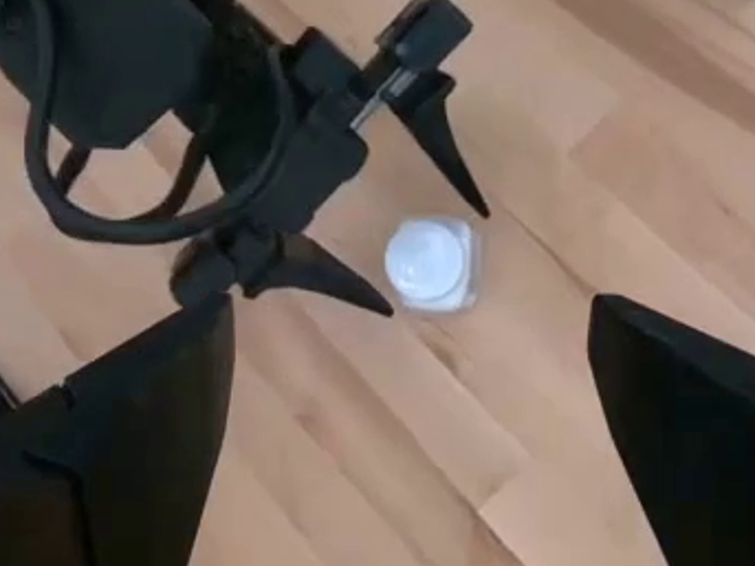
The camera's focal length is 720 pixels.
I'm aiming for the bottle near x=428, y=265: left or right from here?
right
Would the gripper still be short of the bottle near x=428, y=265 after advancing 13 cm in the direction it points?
yes
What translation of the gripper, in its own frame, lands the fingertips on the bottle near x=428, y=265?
right: 2.6 cm, down: 9.8 cm, forward: 22.1 cm
